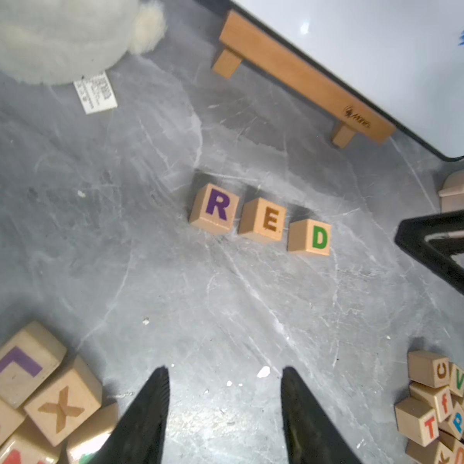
**Question:** how much further does the gripper need to advance to be level with the wooden stand located at column 245, row 39
I need it in cm. Just the number.
**Answer:** 18.6

**Question:** The wooden stand located at column 245, row 39: lateral and vertical shift needed to align the TCP (cm)?
**Answer:** right: 1.3, up: 12.4

